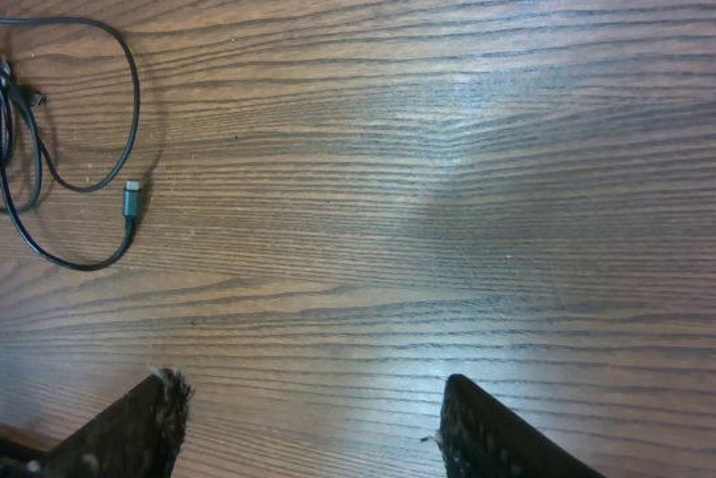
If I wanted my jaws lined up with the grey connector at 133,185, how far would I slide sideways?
0.130 m to the left.
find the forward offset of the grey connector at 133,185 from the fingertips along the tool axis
0.211 m.
